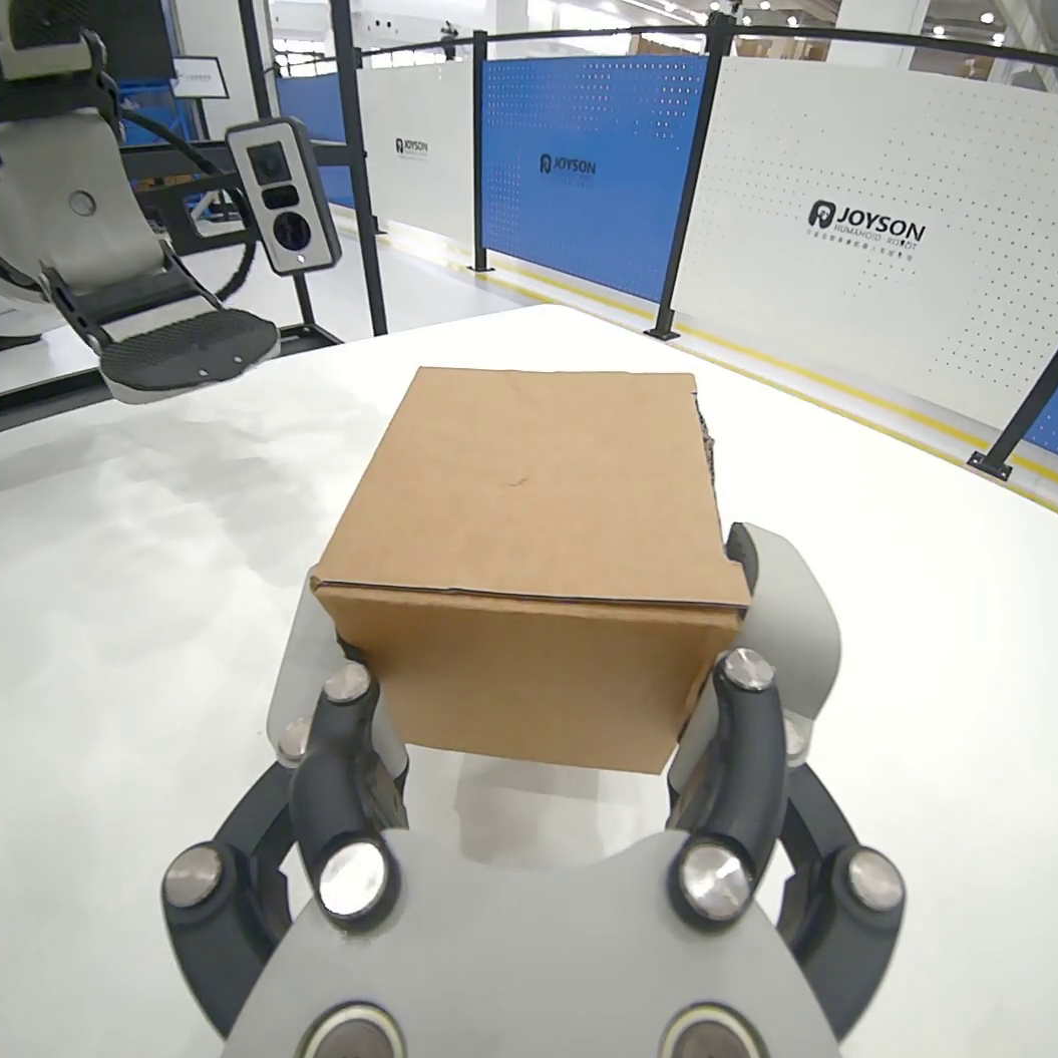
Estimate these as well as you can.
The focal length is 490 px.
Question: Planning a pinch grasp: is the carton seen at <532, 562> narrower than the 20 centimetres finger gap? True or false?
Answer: True

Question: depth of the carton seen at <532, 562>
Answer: Approx. 9.1 centimetres

